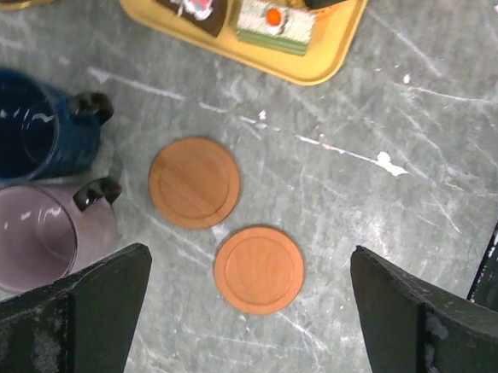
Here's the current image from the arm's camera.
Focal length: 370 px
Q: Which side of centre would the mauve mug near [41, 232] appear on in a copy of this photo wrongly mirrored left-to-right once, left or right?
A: Right
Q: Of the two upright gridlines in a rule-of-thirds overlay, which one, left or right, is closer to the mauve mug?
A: Left
